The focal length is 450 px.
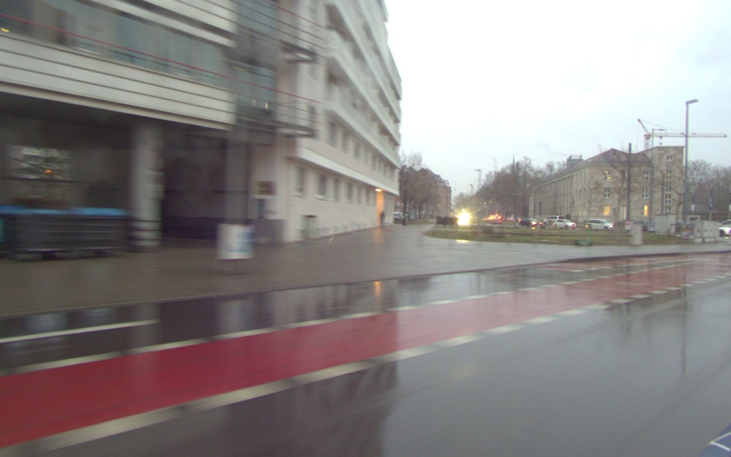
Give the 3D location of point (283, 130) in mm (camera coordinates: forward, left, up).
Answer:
(20565, 3736, 4305)

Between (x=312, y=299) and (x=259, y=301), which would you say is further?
(x=312, y=299)

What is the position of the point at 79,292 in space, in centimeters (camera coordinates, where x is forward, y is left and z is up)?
(849, 538, -116)

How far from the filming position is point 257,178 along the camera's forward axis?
2075cm

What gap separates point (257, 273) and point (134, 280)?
9.38 ft

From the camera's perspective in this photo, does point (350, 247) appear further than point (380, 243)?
No

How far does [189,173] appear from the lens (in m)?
21.7

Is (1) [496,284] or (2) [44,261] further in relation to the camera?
(2) [44,261]

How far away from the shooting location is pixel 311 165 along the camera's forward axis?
2408 cm

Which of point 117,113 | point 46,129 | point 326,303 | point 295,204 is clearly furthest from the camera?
point 326,303

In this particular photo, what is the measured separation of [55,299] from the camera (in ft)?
25.8

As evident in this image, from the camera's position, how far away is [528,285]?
10873 mm

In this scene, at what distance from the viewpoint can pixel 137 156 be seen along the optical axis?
48.8ft

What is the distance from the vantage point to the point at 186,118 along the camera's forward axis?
15501 mm

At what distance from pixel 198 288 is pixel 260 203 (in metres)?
11.6

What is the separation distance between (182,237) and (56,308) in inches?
576

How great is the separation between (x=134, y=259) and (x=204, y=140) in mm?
7924

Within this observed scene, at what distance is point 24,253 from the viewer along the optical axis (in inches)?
456

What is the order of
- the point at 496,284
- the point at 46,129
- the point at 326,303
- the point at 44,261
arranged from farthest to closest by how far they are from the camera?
1. the point at 326,303
2. the point at 46,129
3. the point at 44,261
4. the point at 496,284

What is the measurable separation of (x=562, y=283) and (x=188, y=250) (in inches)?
467

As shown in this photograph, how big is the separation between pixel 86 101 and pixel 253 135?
23.8 feet

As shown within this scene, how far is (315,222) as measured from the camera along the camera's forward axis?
24757 mm

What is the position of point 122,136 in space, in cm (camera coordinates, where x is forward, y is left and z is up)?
(1893, 1027, 372)
